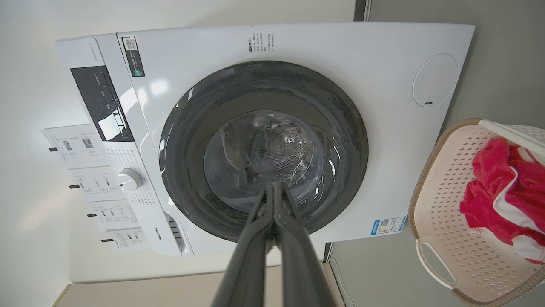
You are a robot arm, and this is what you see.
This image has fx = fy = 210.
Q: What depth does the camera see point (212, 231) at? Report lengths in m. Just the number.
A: 0.559
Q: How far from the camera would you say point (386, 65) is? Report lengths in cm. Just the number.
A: 41.9
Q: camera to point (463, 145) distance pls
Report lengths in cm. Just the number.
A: 37.9
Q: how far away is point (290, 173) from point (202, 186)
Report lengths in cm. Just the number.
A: 23.5
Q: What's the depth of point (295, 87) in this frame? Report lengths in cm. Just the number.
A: 41.0
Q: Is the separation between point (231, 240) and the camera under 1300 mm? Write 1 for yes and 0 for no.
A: 1
